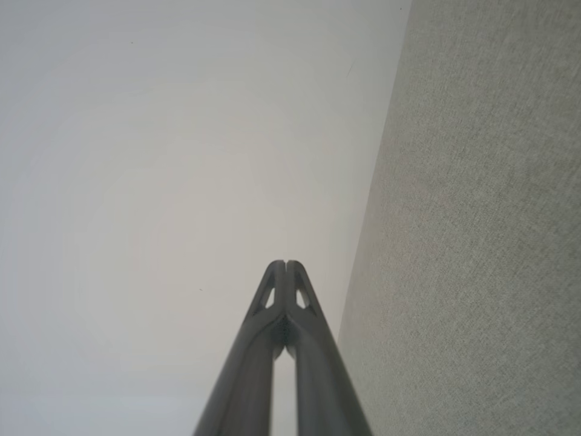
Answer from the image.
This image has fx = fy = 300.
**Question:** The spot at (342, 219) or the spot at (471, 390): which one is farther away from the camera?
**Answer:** The spot at (342, 219).

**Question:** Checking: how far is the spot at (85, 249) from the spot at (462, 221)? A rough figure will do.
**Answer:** 25 inches.

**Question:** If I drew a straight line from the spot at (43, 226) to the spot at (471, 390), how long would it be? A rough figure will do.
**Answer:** 27 inches.

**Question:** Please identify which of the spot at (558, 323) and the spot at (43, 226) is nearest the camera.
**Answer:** The spot at (558, 323).

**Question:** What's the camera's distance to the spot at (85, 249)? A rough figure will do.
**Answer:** 22 inches.

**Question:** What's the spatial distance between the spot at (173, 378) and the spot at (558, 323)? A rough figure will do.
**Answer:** 32 inches.

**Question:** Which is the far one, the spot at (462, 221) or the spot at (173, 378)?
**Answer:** The spot at (173, 378).

